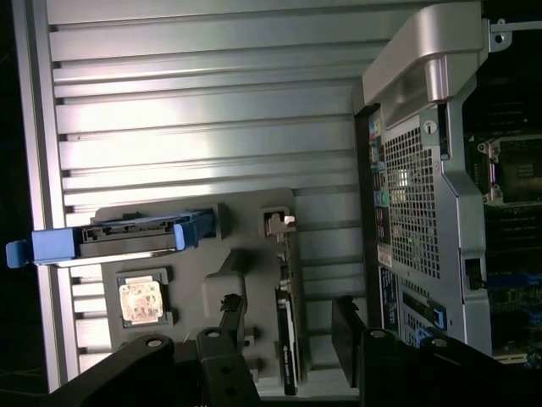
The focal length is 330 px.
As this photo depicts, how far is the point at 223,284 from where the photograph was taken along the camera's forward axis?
0.226 meters

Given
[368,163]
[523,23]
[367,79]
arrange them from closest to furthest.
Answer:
[523,23] < [367,79] < [368,163]

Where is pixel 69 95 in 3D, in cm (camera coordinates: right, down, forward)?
(-22.3, -12.5, 36.6)

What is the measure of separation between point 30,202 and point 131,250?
0.237 meters

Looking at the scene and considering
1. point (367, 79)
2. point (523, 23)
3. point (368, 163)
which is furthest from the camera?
point (368, 163)

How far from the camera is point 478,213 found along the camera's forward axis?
0.204m

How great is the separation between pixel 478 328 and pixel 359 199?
177 millimetres

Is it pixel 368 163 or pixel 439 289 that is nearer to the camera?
pixel 439 289

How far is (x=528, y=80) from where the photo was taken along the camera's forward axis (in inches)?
13.62

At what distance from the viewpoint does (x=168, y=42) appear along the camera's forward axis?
36.4 centimetres

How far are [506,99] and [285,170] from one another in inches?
9.65

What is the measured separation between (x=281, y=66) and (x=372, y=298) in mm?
272

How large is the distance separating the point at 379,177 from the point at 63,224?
0.345 m

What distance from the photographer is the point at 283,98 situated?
1.203 feet

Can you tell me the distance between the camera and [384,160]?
0.319 m

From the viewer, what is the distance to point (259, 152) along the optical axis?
36.9 centimetres

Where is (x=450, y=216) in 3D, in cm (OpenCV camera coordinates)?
(11.6, 0.6, 21.3)

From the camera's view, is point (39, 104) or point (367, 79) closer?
point (367, 79)

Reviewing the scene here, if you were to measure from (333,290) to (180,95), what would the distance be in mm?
275

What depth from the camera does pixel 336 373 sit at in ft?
1.234

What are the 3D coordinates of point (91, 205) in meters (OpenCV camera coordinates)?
(-0.199, -0.002, 0.370)

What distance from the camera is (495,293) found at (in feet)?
1.176
